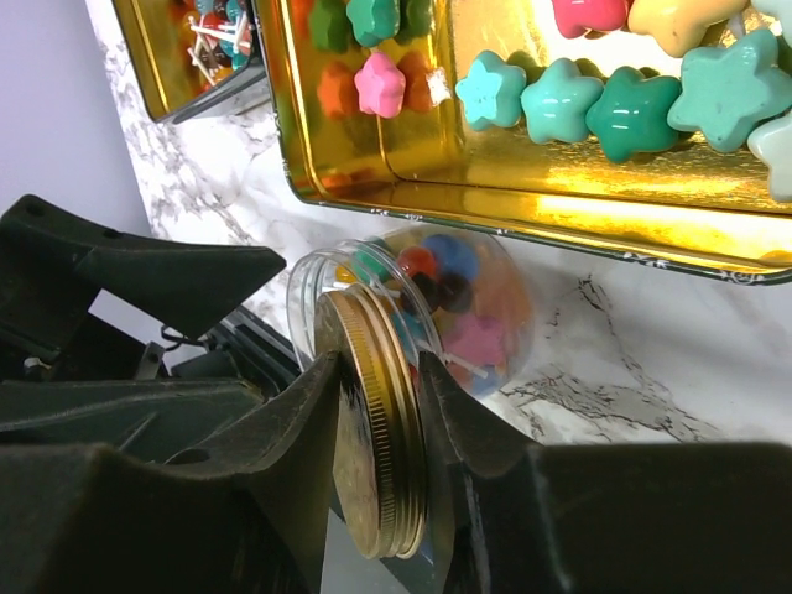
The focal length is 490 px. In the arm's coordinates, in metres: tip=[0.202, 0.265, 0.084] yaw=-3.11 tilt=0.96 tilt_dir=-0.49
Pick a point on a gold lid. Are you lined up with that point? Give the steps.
Gold lid: at (380, 463)
Spot straight below the gripper: (457, 328)
Offset right in the image ≈ 0.025 m, after correcting for the viewing angle (in raw pixels, the point is left of the landing spot)
Offset up in the image ≈ -0.010 m
Image right, in the arm's axes = (cos(yaw), sin(yaw)) = (cos(-3.11), sin(-3.11)) = (-1.000, -0.032)
Image up, in the arm's axes = (-sin(yaw), cos(yaw)) = (0.032, -1.000)
Move = offset right × image right + offset up × image up = 0.025 × (-1.000, -0.032) + (-0.010) × (0.032, -1.000) = (-0.025, 0.009) m
Target = tip + move = (0.202, 0.265) + (-0.025, 0.009) = (0.177, 0.274) m
Distance to move = √((-0.025)² + 0.009²) = 0.027 m
Lined up (within 0.02 m)? 0.027 ≥ 0.02, so no
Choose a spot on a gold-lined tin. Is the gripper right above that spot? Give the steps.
Gold-lined tin: at (691, 209)
Spot straight below the gripper: (457, 328)
Offset right in the image ≈ 0.053 m
Offset up in the image ≈ 0.047 m
Image right, in the arm's axes = (cos(yaw), sin(yaw)) = (cos(-3.11), sin(-3.11)) = (-1.000, -0.032)
Image up, in the arm's axes = (-sin(yaw), cos(yaw)) = (0.032, -1.000)
Move = offset right × image right + offset up × image up = 0.053 × (-1.000, -0.032) + 0.047 × (0.032, -1.000) = (-0.051, -0.049) m
Target = tip + move = (0.202, 0.265) + (-0.051, -0.049) = (0.151, 0.216) m
Distance to move = √((-0.051)² + (-0.049)²) = 0.071 m
Lined up (within 0.02 m)? 0.071 ≥ 0.02, so no
